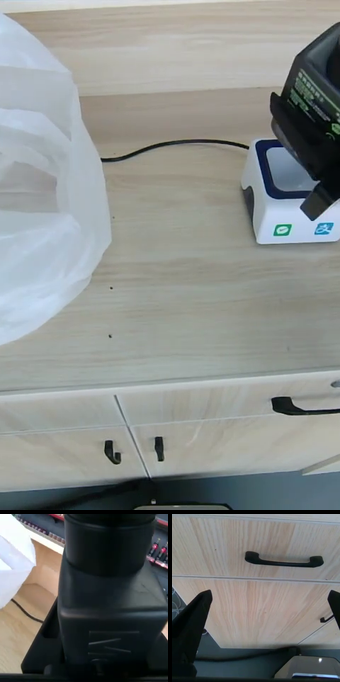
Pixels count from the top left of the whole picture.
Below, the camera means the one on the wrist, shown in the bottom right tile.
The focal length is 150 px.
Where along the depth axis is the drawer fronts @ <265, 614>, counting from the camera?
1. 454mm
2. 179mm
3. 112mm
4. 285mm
1.
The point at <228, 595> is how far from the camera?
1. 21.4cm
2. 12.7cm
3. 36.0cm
3.
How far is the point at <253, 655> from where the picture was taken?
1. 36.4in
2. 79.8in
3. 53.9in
1.
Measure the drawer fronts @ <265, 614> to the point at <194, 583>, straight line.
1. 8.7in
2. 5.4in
1.
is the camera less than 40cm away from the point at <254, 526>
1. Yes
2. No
1.
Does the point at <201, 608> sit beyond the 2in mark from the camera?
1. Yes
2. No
1.
